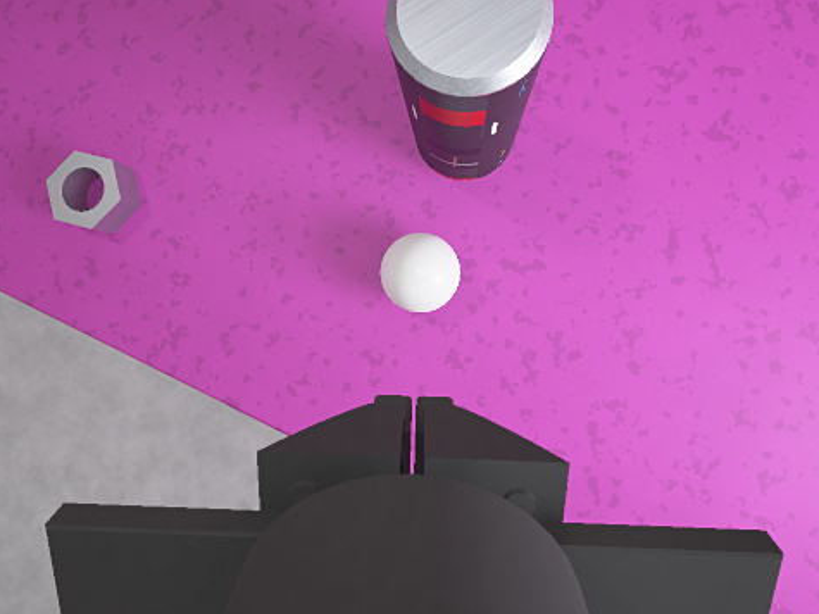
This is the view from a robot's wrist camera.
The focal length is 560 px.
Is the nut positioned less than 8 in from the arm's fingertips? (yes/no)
No

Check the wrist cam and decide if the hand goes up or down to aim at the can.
Up

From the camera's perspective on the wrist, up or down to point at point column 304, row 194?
Up

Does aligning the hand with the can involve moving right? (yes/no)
Yes

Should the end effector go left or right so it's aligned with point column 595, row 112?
Right

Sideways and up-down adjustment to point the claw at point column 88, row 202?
7.5 in left, then 0.8 in up

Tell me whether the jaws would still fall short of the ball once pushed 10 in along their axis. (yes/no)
No

